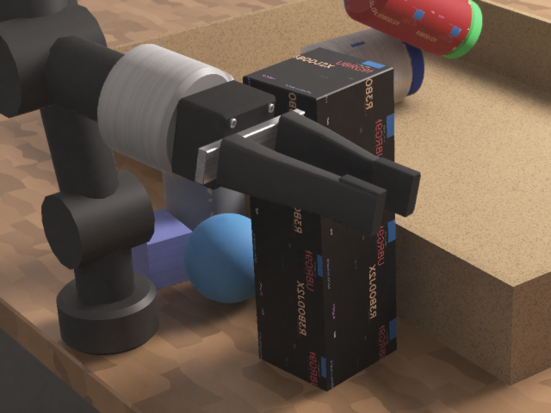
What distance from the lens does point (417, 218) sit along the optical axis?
45.99 inches

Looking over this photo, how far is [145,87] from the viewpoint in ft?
2.492

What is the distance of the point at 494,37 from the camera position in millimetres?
1458

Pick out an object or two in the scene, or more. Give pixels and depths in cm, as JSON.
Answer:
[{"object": "box", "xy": [317, 256], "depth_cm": 90.4}]

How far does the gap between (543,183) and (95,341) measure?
438mm

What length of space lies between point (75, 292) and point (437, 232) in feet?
1.006

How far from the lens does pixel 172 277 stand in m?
1.087

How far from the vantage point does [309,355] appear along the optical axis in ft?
3.098

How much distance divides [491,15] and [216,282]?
1.840 feet

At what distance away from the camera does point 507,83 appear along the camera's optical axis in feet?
4.725

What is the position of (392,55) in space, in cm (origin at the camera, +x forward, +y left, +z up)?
(135.3, -11.1, 14.4)

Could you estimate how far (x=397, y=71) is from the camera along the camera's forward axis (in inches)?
53.34

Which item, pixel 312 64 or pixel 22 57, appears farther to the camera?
pixel 312 64

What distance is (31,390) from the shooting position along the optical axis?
2.177 m

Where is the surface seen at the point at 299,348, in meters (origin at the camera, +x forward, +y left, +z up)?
(0.950, -0.016, -0.096)

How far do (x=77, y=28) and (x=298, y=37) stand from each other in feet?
2.276

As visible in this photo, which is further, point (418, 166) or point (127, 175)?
point (418, 166)

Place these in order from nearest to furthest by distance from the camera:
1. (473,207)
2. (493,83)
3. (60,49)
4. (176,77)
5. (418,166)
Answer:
(176,77), (60,49), (473,207), (418,166), (493,83)
